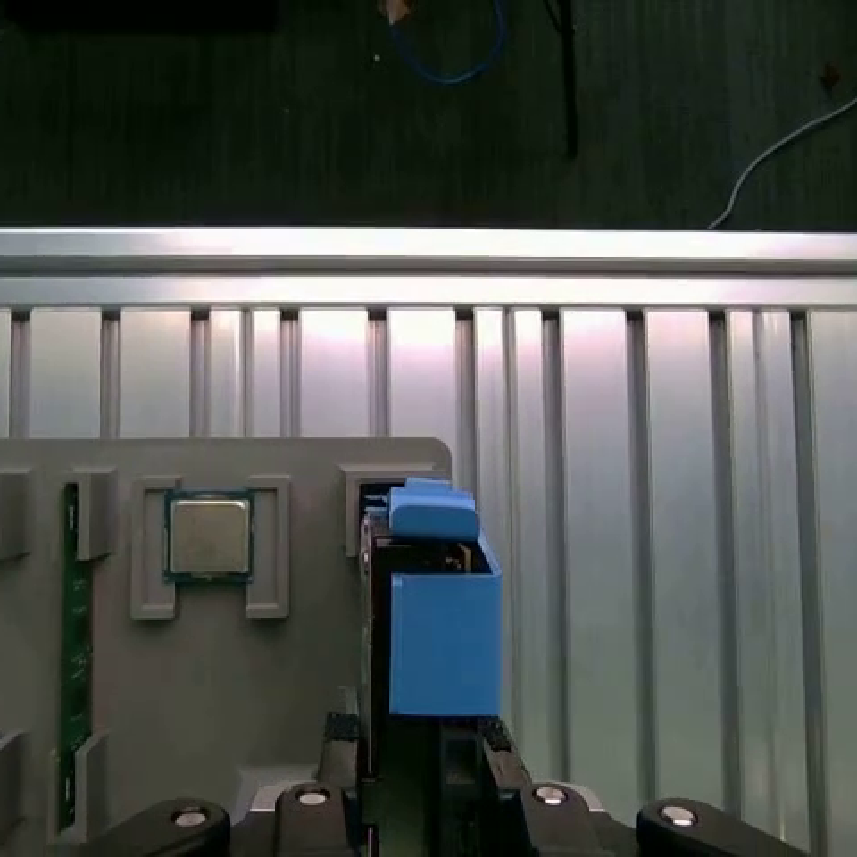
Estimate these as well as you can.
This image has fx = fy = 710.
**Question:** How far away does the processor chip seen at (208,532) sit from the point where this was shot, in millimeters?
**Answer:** 289 mm

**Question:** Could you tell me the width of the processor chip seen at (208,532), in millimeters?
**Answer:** 34 mm

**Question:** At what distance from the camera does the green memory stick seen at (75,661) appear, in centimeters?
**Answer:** 28.2 cm

